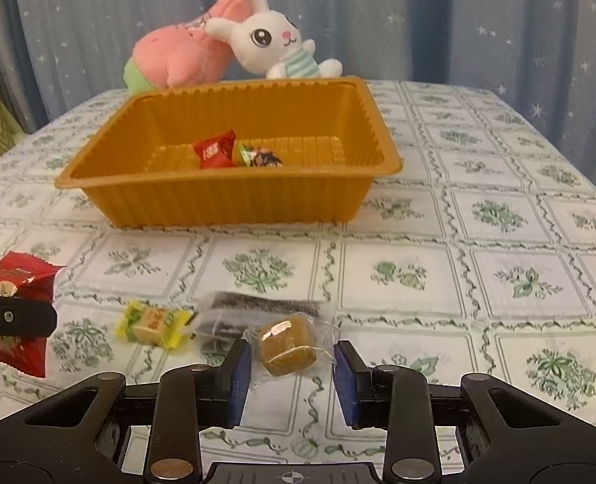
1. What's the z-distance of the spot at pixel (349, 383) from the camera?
Approx. 10 cm
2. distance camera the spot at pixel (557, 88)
Approx. 69 cm
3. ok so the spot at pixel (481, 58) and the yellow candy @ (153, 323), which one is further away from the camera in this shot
The spot at pixel (481, 58)
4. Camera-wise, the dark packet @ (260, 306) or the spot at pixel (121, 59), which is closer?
The dark packet @ (260, 306)
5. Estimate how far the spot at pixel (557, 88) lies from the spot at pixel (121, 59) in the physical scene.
Approx. 106 cm
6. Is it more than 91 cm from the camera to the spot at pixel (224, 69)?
No
